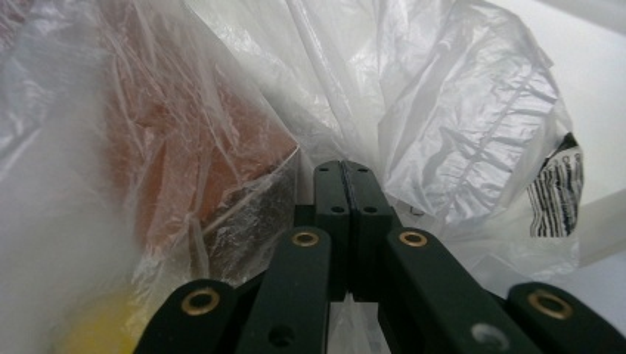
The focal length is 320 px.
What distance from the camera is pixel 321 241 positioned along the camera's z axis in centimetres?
7.2

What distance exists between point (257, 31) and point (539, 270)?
0.171 m

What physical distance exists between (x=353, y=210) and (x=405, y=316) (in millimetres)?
28

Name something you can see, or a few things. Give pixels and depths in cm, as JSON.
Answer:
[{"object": "barcode label", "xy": [557, 195], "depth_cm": 12.5}]

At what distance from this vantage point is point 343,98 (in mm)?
164

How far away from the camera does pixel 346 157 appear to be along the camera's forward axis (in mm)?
153

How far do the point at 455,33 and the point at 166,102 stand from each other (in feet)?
0.446

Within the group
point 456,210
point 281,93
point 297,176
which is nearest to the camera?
point 456,210

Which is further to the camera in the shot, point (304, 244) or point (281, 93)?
point (281, 93)

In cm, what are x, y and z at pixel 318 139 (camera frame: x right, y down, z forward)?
(0.3, -1.8, 15.8)

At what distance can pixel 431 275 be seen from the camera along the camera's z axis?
6.1 centimetres

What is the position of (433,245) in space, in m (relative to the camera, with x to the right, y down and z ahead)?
(0.027, 0.015, 0.071)

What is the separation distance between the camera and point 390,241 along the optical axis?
2.85 inches

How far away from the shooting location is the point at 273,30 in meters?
0.174

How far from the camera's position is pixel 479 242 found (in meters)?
0.127

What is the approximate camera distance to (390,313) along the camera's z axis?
7.3 centimetres

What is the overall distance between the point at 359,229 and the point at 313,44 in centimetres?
12.3

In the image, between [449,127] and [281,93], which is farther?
[281,93]
